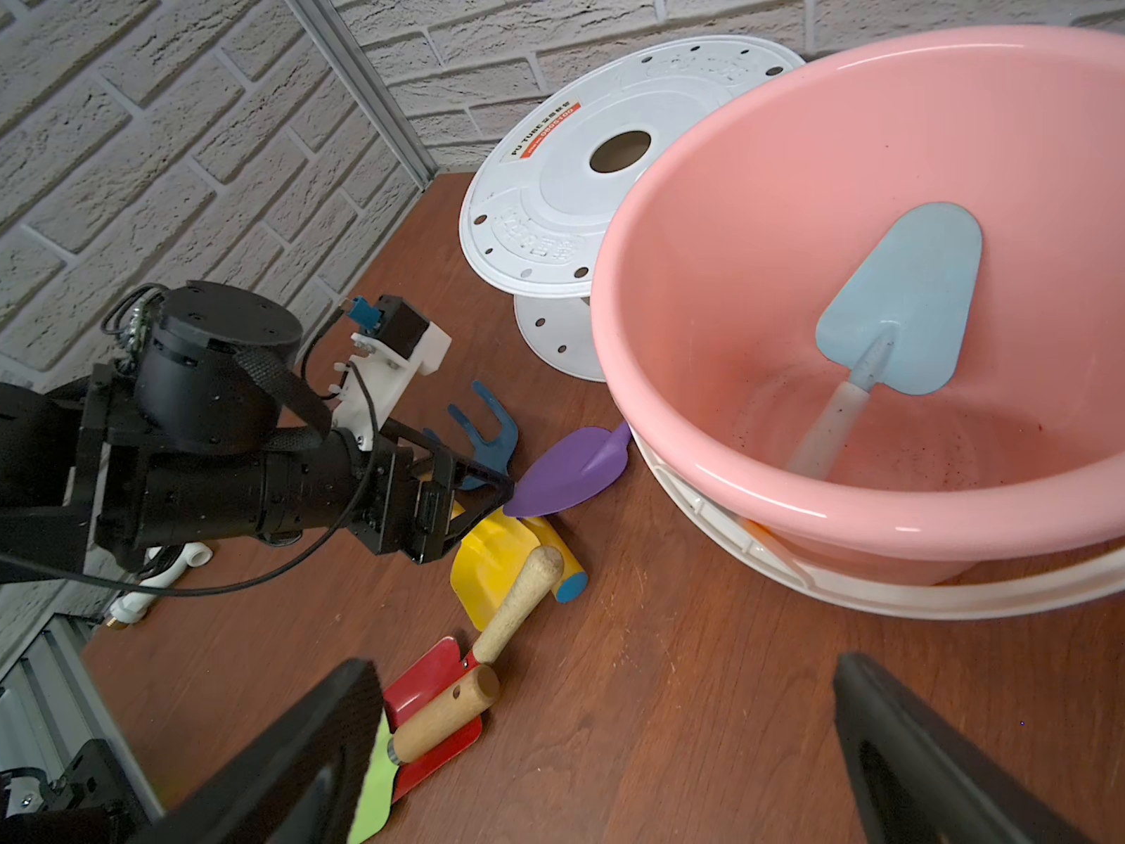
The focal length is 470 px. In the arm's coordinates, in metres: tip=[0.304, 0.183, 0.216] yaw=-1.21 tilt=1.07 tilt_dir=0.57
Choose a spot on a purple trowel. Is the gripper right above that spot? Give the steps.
Purple trowel: pixel (576, 470)
Going straight down, the gripper lands at: (747, 721)
Gap right in the image ≈ -0.108 m
Gap up in the image ≈ 0.158 m
Image right, in the arm's axes = (cos(yaw), sin(yaw)) = (cos(-1.21), sin(-1.21)) = (0.353, -0.936)
Image up, in the arm's axes = (-sin(yaw), cos(yaw)) = (0.936, 0.353)
Move = gap right × image right + gap up × image up = -0.108 × (0.353, -0.936) + 0.158 × (0.936, 0.353) = (0.110, 0.157) m
New position = tip + move = (0.304, 0.183) + (0.110, 0.157) = (0.414, 0.340) m
Length of the move = √(0.110² + 0.157²) = 0.192 m
Lined up (within 0.02 m)? 0.192 ≥ 0.02, so no
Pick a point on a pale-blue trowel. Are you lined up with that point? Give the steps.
Pale-blue trowel: pixel (895, 321)
Going straight down, the gripper lands at: (747, 721)
Gap right in the image ≈ 0.115 m
Gap up in the image ≈ 0.171 m
Image right, in the arm's axes = (cos(yaw), sin(yaw)) = (cos(-1.21), sin(-1.21)) = (0.353, -0.936)
Image up, in the arm's axes = (-sin(yaw), cos(yaw)) = (0.936, 0.353)
Move = gap right × image right + gap up × image up = 0.115 × (0.353, -0.936) + 0.171 × (0.936, 0.353) = (0.201, -0.047) m
New position = tip + move = (0.304, 0.183) + (0.201, -0.047) = (0.505, 0.136) m
Length of the move = √(0.201² + (-0.047)²) = 0.206 m
Lined up (within 0.02 m)? 0.206 ≥ 0.02, so no
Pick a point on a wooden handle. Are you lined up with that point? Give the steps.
Wooden handle: pixel (473, 693)
Going straight down, the gripper lands at: (747, 721)
Gap right in the image ≈ -0.153 m
Gap up in the image ≈ 0.013 m
Image right, in the arm's axes = (cos(yaw), sin(yaw)) = (cos(-1.21), sin(-1.21)) = (0.353, -0.936)
Image up, in the arm's axes = (-sin(yaw), cos(yaw)) = (0.936, 0.353)
Move = gap right × image right + gap up × image up = -0.153 × (0.353, -0.936) + 0.013 × (0.936, 0.353) = (-0.042, 0.148) m
New position = tip + move = (0.304, 0.183) + (-0.042, 0.148) = (0.262, 0.331) m
Length of the move = √((-0.042)² + 0.148²) = 0.154 m
Lined up (within 0.02 m)? 0.154 ≥ 0.02, so no
